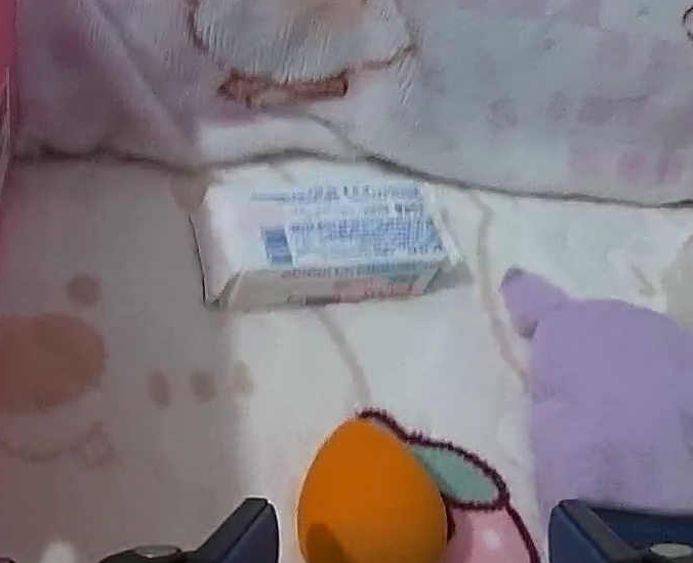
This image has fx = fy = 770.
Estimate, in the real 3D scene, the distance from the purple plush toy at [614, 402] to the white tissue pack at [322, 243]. Around 10.9 cm.
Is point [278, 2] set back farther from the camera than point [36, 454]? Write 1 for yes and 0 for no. 1
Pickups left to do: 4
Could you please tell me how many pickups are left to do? There are 4 pickups left to do.
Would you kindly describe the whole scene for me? Several objects rest on a pale, soft-looking fabric decorated with cartoon-like patterns. A white packet with printing lies near the middle, a purple plush item sits on the right, and a smooth orange object is at the bottom. Dark gripper fingers show at the lower edge.
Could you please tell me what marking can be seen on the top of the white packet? It has blue printed text on it.
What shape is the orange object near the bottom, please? Rounded, like an egg
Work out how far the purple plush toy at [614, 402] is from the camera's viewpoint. Around 23.4 cm.
